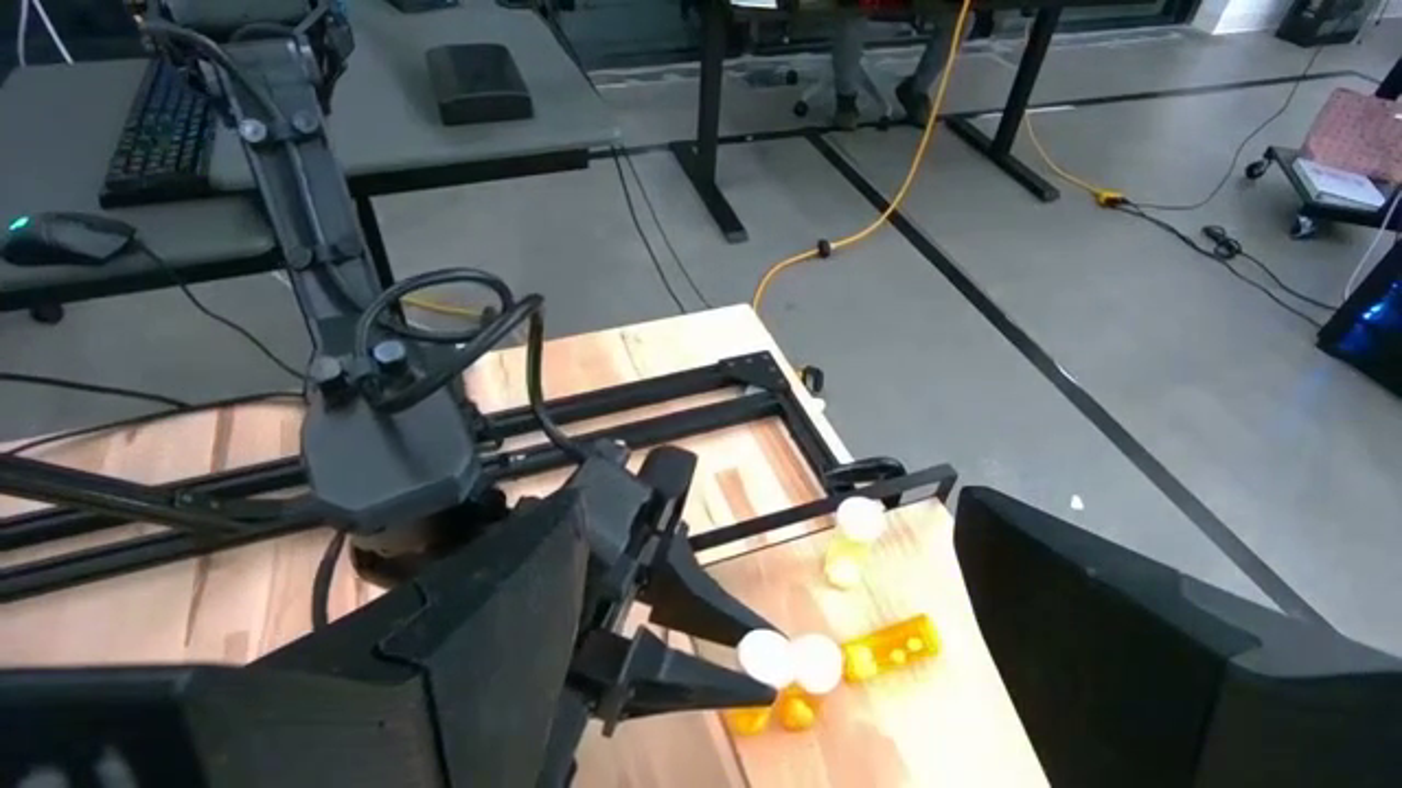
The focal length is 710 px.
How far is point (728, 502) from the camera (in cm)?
66.3
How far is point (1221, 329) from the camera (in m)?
2.34
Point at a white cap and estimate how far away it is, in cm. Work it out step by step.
Location: (816, 649)
Edge pixels: (816, 635), (816, 692)
Size in pixels = 692 - 635 = 57 px
Actual size ≈ 2.6 cm
Depth = focal length × actual size / size in pixels = 710 × 2.6 / 57 = 32.4 cm
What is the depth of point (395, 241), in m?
2.40
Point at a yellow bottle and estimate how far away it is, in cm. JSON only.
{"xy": [859, 528], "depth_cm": 39.8}
